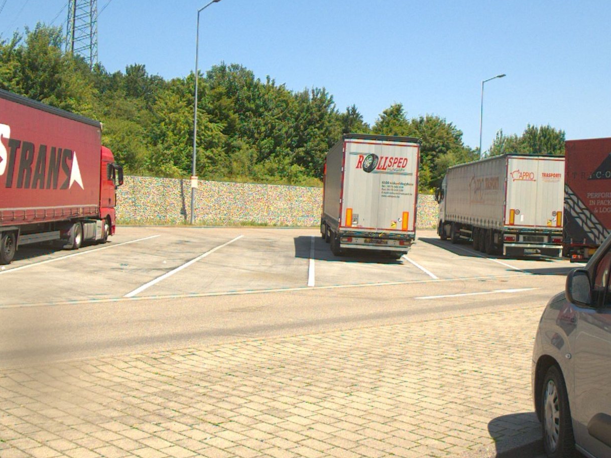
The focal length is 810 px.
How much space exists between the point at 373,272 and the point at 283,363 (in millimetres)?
15454

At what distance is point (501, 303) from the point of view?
15.2m

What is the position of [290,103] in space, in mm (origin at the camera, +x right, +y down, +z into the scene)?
(-1088, -8817, 59764)

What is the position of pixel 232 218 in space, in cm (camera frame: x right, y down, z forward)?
(-454, -64, 5087)

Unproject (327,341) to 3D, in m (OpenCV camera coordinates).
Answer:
(0.25, 1.21, 9.22)

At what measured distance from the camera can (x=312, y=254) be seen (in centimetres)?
2940

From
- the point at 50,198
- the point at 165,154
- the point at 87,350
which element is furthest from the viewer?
the point at 165,154

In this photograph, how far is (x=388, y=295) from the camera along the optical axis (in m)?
16.5

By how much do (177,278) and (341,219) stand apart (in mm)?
8270

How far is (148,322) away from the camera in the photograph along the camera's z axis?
1173cm

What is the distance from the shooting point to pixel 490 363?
820 cm

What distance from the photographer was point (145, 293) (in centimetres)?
1625

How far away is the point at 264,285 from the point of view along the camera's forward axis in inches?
733

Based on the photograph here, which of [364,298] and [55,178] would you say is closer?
[364,298]

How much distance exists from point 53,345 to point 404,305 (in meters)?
6.85

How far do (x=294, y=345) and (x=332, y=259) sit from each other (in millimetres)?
18445

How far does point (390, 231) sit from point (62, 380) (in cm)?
2253

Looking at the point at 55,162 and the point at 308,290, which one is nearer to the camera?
the point at 308,290

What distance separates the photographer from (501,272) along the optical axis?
2528cm

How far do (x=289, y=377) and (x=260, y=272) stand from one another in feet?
47.2

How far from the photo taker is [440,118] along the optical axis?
245 ft

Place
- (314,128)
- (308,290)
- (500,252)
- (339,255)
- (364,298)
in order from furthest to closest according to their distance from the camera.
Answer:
(314,128), (500,252), (339,255), (308,290), (364,298)
